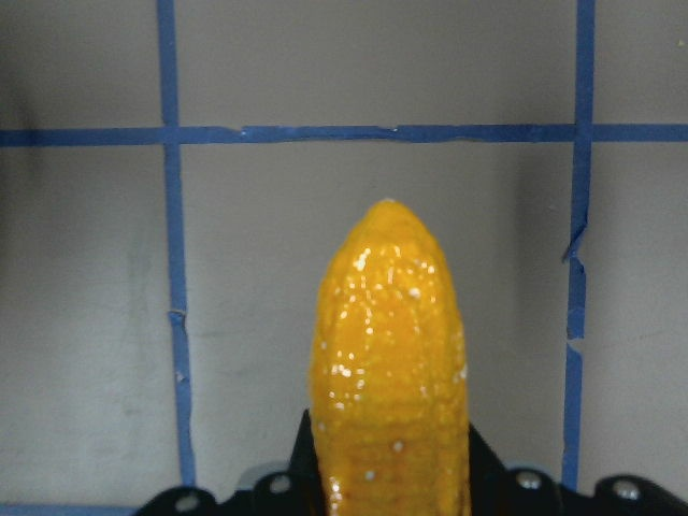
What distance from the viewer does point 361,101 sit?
28.2 cm

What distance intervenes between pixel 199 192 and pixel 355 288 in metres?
0.197

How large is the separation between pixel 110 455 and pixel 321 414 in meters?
0.254

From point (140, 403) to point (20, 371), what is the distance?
3.06 inches

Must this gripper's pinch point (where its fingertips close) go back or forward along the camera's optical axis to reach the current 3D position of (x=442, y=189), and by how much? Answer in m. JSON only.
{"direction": "forward", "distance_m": 0.125}

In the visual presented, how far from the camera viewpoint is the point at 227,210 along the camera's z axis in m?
0.292

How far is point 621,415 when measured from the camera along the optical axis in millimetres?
297

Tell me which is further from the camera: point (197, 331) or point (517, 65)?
point (197, 331)

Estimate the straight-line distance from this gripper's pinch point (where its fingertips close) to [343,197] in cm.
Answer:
16.0

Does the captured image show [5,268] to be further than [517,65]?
Yes

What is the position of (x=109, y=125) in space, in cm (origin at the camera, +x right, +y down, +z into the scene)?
(-14.1, -7.5, 28.9)

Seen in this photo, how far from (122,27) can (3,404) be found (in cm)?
24.3

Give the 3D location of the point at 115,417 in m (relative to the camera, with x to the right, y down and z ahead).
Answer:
(-0.147, 0.102, 0.309)

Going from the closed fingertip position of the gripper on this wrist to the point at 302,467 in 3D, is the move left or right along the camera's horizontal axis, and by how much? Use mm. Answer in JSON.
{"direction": "left", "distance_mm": 23}

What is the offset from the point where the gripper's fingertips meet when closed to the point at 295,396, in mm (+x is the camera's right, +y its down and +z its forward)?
(-45, 26, 144)

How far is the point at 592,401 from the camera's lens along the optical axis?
0.297 metres

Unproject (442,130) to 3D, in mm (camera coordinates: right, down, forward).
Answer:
(52, -70, 281)

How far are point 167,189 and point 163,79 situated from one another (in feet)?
0.207

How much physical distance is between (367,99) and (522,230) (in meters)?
0.116

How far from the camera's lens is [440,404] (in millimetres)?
118

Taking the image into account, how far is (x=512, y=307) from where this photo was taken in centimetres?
29.1

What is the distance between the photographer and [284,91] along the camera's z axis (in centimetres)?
28.3

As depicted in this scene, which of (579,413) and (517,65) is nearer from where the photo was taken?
(517,65)

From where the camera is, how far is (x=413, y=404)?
4.58 inches

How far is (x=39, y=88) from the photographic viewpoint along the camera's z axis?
288 mm
